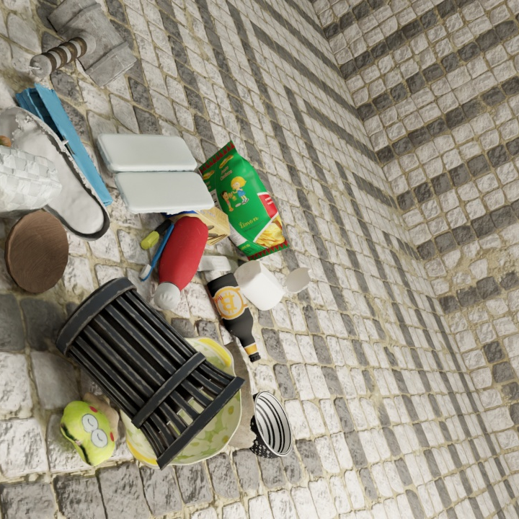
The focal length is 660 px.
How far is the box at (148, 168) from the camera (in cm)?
127.0
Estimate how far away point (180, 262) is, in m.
1.193
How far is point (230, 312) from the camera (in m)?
1.299
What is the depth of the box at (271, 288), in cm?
143.6
